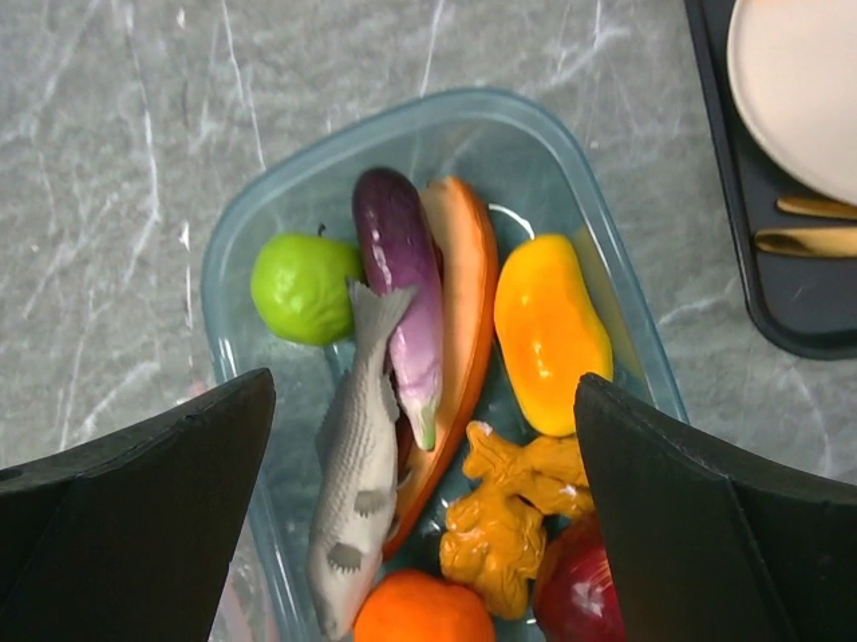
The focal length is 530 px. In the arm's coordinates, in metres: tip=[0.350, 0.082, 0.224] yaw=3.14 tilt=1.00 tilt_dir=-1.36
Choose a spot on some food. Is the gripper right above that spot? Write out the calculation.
Food: pixel (552, 333)
Spot straight below the gripper: (522, 374)
Offset right in the image ~ 0.018 m
Offset up in the image ~ 0.023 m
Image right, in the arm's axes = (cos(yaw), sin(yaw)) = (cos(3.14), sin(3.14)) = (-1.000, 0.002)
Image up, in the arm's axes = (-sin(yaw), cos(yaw)) = (-0.002, -1.000)
Move = offset right * image right + offset up * image up = 0.018 * (-1.000, 0.002) + 0.023 * (-0.002, -1.000) = (-0.018, -0.023) m
New position = tip + move = (0.350, 0.082) + (-0.018, -0.023) = (0.332, 0.059) m
Length of the move = sqrt((-0.018)**2 + (-0.023)**2) = 0.029 m
Lined up (within 0.02 m)? 0.029 >= 0.02, so no
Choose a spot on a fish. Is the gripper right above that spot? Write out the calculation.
Fish: pixel (352, 524)
Spot straight below the gripper: (522, 374)
Offset right in the image ~ -0.094 m
Offset up in the image ~ -0.086 m
Image right, in the arm's axes = (cos(yaw), sin(yaw)) = (cos(3.14), sin(3.14)) = (-1.000, 0.002)
Image up, in the arm's axes = (-sin(yaw), cos(yaw)) = (-0.002, -1.000)
Move = offset right * image right + offset up * image up = -0.094 * (-1.000, 0.002) + (-0.086) * (-0.002, -1.000) = (0.094, 0.086) m
New position = tip + move = (0.350, 0.082) + (0.094, 0.086) = (0.444, 0.168) m
Length of the move = sqrt(0.094**2 + 0.086**2) = 0.127 m
Lined up (within 0.02 m)? 0.127 >= 0.02, so no
